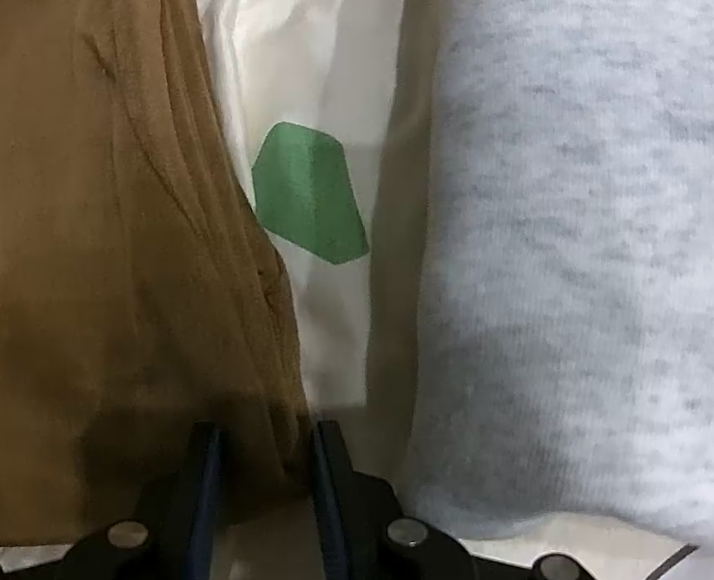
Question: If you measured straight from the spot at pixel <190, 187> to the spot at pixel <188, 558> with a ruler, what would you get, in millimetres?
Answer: 106

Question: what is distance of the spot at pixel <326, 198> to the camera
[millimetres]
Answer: 153

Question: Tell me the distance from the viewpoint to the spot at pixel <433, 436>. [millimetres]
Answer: 85

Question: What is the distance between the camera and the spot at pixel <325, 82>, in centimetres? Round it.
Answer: 16

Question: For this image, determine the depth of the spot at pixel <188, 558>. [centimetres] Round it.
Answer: 7

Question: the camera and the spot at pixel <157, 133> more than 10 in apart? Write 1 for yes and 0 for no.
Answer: 0

